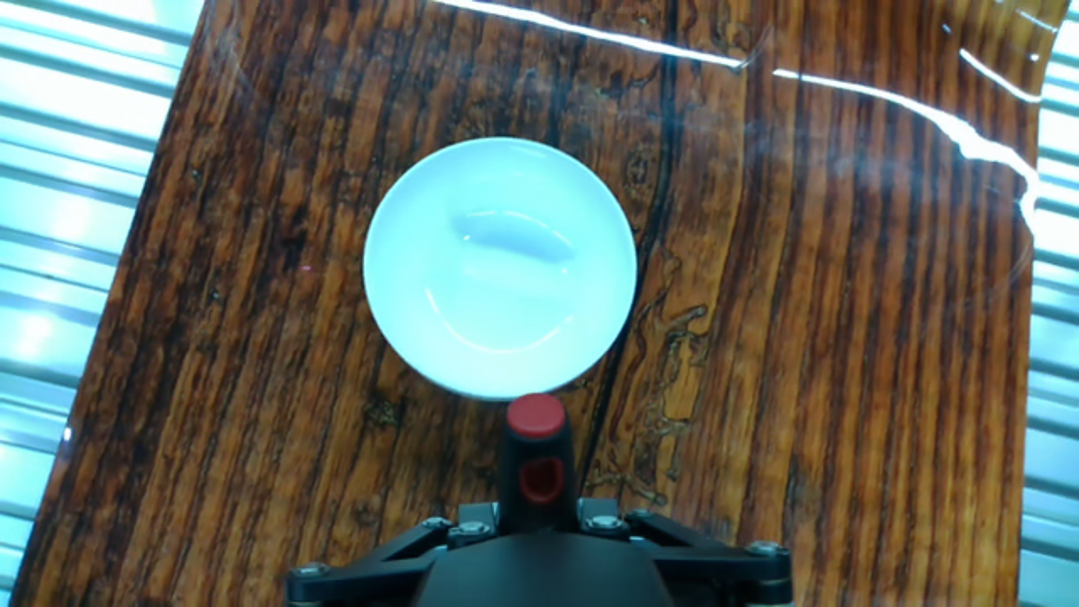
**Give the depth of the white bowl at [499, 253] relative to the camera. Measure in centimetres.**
Around 49.7cm

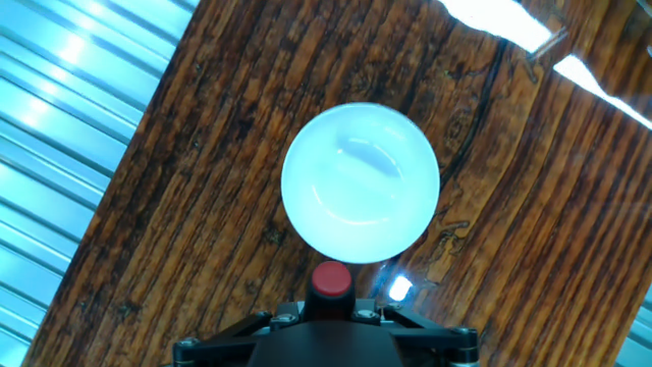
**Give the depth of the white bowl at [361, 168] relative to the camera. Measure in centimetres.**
Around 51.0cm

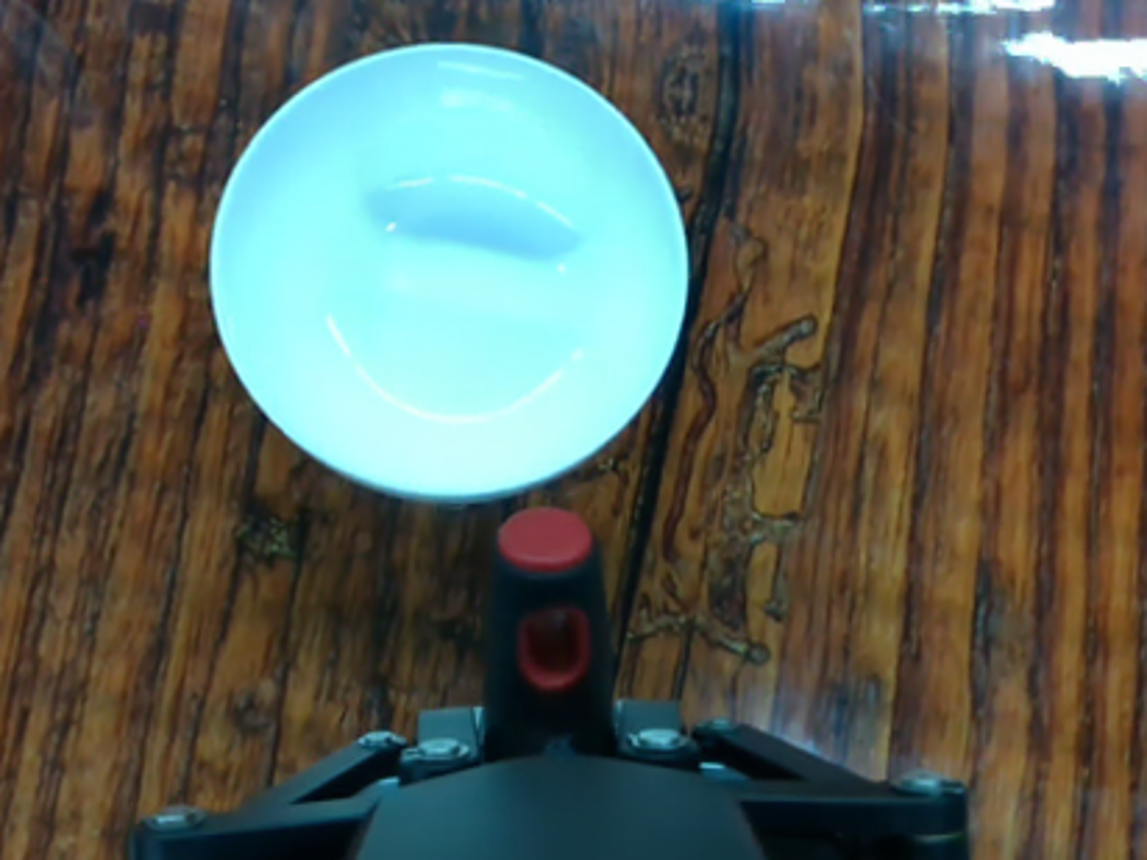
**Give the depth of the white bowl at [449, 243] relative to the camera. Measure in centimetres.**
Around 47.3cm

